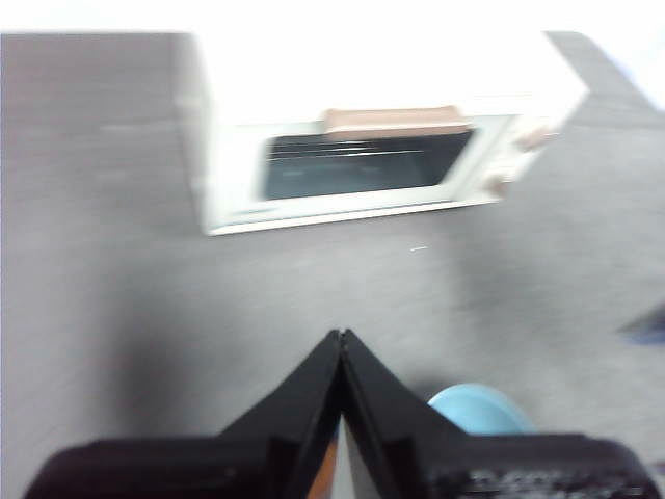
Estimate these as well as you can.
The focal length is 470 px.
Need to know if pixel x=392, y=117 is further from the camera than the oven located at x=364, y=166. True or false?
False.
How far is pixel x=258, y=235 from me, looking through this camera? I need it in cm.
52.9 centimeters.
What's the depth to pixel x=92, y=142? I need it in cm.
54.6 centimeters.
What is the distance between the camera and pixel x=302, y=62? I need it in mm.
387 millimeters.
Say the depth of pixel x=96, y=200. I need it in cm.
50.6 centimeters.
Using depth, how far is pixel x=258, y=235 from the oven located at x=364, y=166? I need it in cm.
14.5 centimeters.
